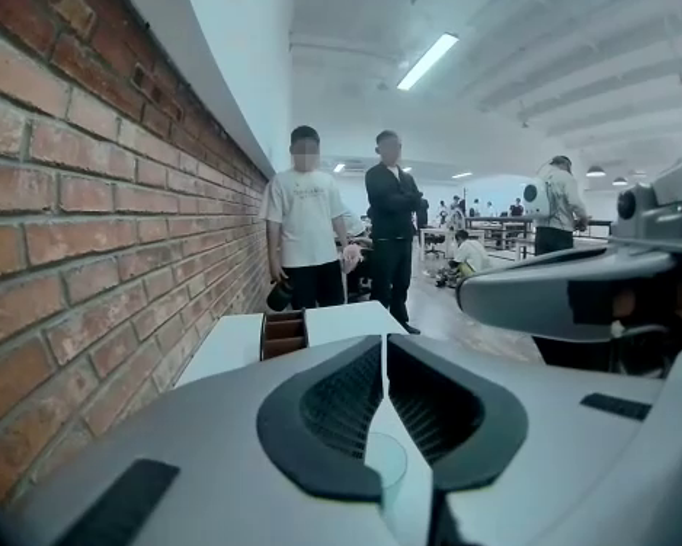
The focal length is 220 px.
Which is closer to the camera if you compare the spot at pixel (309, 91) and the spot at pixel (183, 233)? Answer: That's the spot at pixel (183, 233).
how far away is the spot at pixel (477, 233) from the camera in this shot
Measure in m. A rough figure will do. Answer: I'd estimate 3.3 m.
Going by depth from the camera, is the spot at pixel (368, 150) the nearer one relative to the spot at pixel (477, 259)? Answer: No
